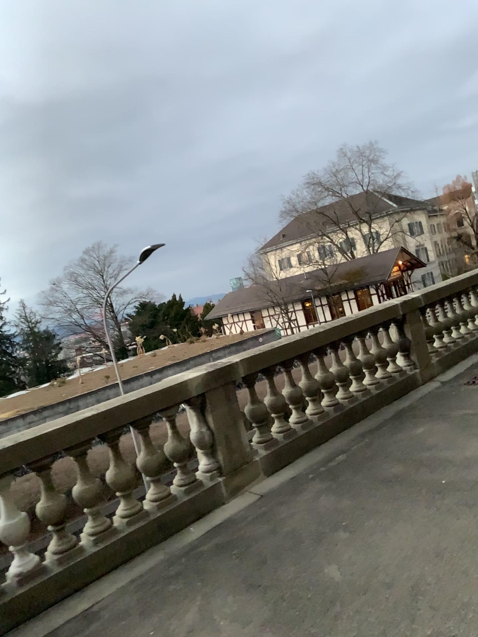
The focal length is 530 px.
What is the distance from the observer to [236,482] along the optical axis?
4.40 metres

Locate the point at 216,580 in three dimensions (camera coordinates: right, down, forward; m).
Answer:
(-0.12, 1.56, 3.07)

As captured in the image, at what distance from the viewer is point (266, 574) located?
2.96 m

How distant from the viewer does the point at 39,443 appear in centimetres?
340

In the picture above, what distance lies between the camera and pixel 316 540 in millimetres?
3209

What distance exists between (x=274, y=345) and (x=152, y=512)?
1.83 meters

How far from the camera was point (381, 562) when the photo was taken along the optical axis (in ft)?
9.11

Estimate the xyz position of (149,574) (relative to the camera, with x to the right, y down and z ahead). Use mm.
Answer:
(-563, 1677, 3357)

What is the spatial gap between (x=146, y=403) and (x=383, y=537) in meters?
1.91

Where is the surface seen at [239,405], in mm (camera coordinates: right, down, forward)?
(11, 821, 4598)

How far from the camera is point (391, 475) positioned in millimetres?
3869

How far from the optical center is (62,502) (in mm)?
3504

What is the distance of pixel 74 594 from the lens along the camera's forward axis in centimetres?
332

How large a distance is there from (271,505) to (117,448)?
1.23 metres

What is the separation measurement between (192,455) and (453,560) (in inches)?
85.2

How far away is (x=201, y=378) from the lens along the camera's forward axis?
430 centimetres
